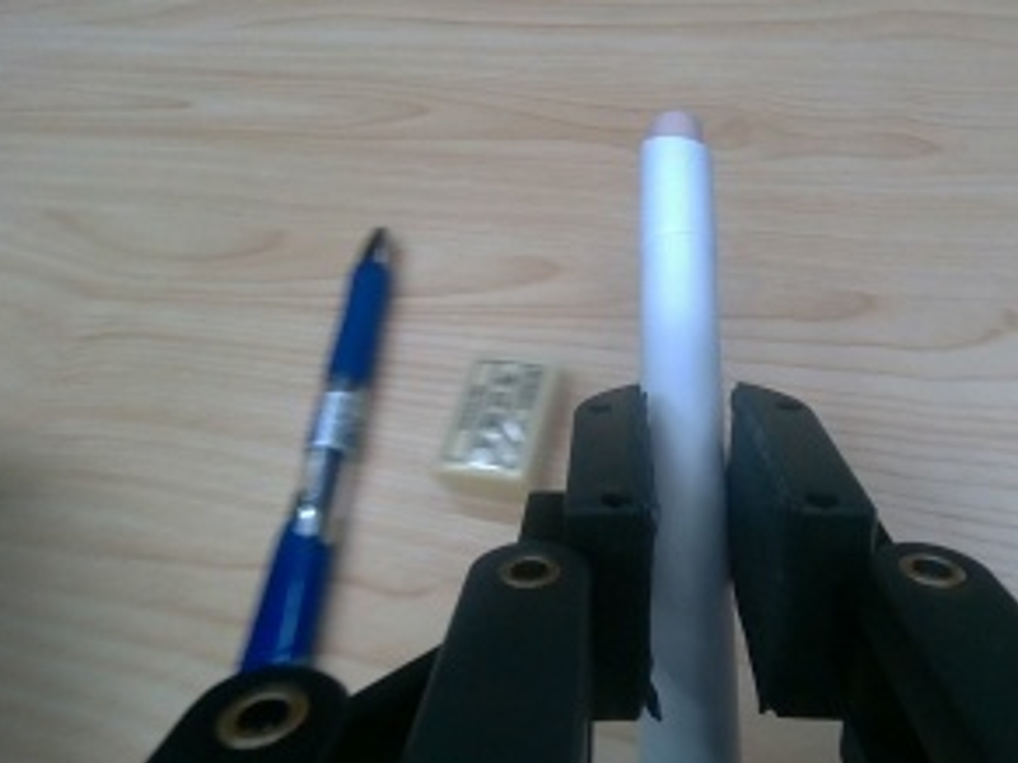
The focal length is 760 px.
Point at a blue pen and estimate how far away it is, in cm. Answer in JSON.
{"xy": [285, 624], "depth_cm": 16.0}
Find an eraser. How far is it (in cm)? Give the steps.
Position in the image: (491, 456)
Endpoints: (481, 492), (519, 361)
Apparent size = √((519 − 481)² + (492 − 361)²) = 136 px
True size ≈ 3.2 cm
Depth = focal length × true size ÷ apparent size = 760 × 3.2 ÷ 136 = 17.9 cm
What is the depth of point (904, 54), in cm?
23.5
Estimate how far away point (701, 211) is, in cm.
13.0
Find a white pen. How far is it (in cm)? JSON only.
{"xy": [687, 743], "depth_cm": 8.9}
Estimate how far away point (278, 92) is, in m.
0.277
